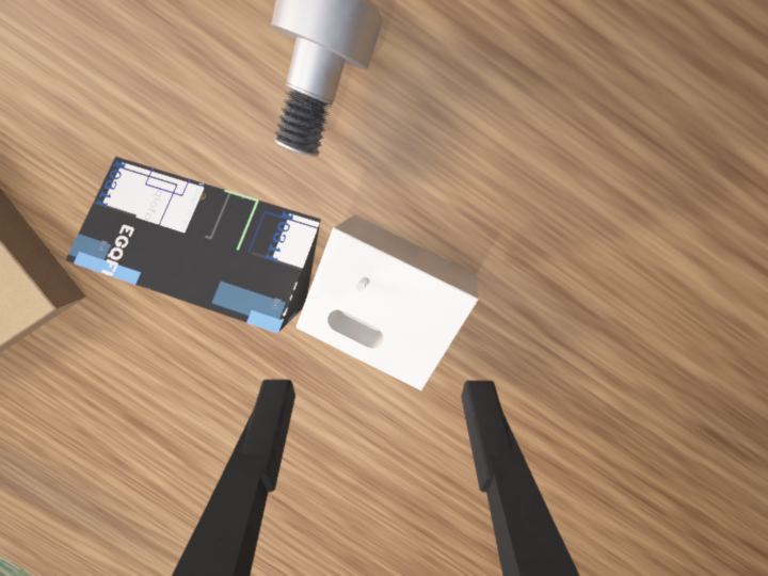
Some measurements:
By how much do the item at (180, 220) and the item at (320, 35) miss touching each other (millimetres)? Roughly 34 millimeters.
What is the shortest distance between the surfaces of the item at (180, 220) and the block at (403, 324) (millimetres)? Roughly 8 millimeters.
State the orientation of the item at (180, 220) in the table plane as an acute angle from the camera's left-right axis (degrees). Roughly 14 degrees.
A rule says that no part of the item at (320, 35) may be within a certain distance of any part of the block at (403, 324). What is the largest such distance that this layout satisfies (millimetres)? Roughly 30 millimeters.
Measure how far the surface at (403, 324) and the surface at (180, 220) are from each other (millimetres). Roughly 130 millimeters.
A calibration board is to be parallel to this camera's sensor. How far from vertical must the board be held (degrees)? Roughly 65 degrees.
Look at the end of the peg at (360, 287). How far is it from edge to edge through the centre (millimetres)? Roughly 4 millimeters.
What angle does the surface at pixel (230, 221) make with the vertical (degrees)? Roughly 57 degrees.
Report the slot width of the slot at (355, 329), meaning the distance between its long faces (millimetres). Roughly 12 millimeters.
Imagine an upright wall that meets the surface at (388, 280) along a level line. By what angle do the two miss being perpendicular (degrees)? Roughly 0 degrees.
